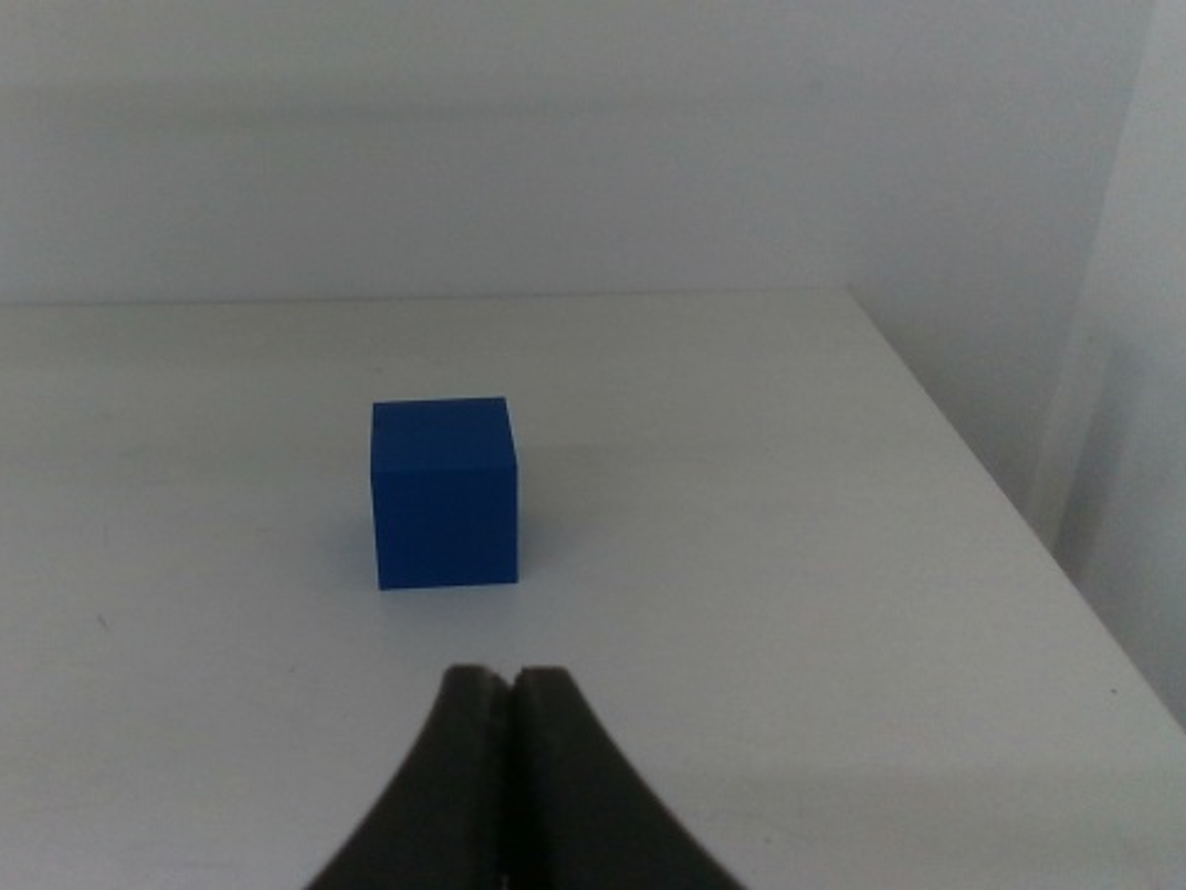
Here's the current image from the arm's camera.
| width of the blue cube in scene | 5.0 centimeters |
| camera-to-blue cube distance | 38.3 centimeters |
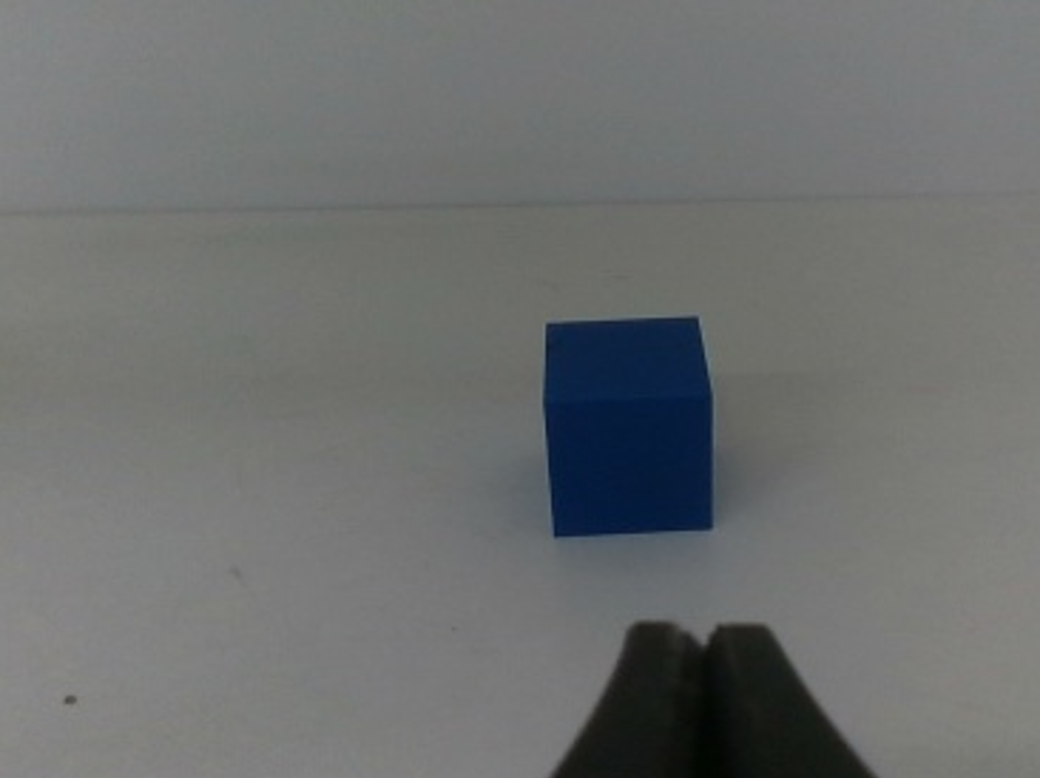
| camera-to-blue cube distance | 38.4 centimeters |
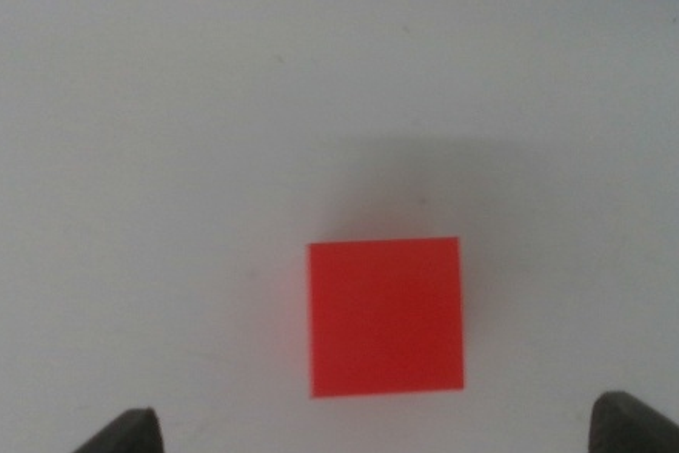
| camera-to-red cube distance | 22.7 centimeters |
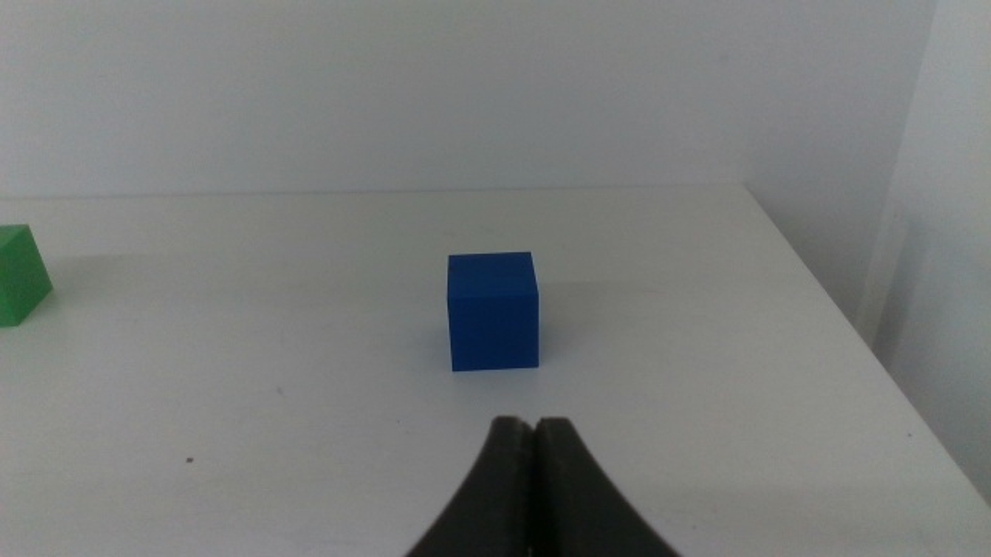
| camera-to-blue cube distance | 38.3 centimeters |
